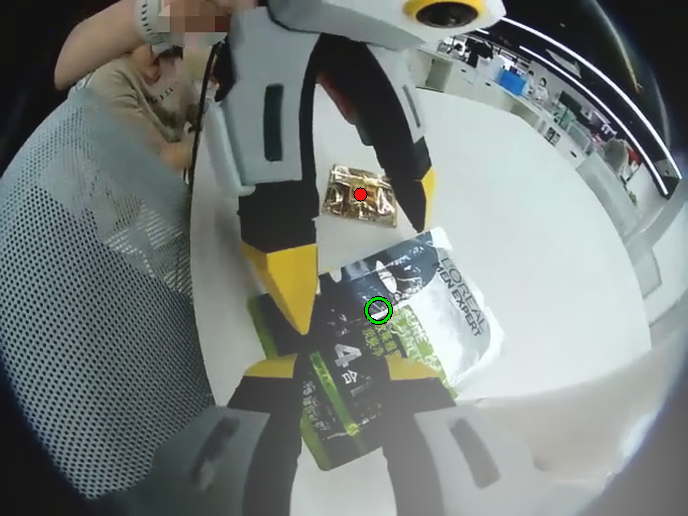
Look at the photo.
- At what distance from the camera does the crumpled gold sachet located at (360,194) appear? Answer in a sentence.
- It's 19.6 cm away.
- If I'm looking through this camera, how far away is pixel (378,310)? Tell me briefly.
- 14.0 cm or so.
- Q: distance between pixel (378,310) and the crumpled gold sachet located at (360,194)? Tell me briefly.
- Best guess: 10.6 cm.
